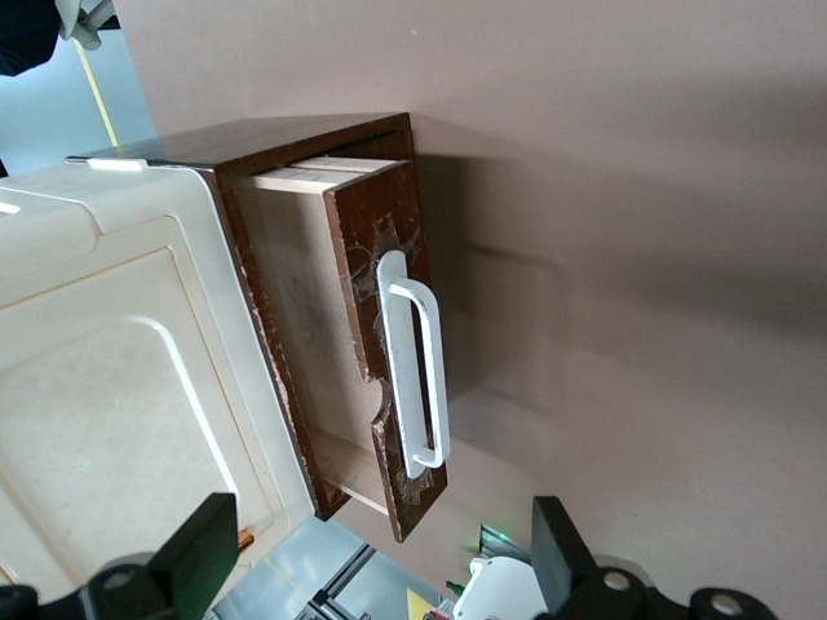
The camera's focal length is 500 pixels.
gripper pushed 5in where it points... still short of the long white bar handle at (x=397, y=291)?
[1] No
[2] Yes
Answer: 2
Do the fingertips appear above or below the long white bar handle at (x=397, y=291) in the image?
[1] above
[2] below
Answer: 2
